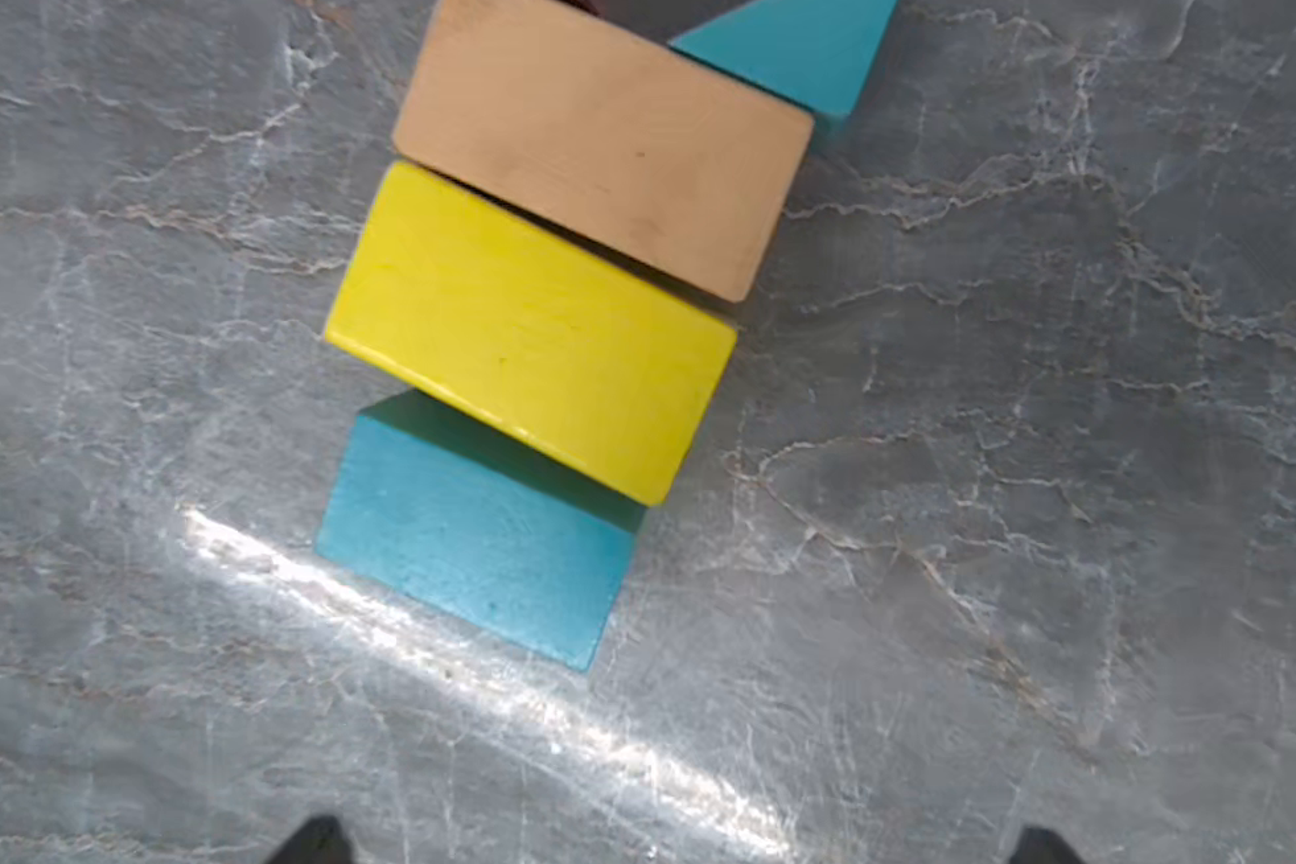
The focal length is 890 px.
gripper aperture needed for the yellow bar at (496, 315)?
Approximately 2.9 cm
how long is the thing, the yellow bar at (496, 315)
Approximately 6.0 cm
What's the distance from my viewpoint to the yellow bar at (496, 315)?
Approximately 14.0 cm
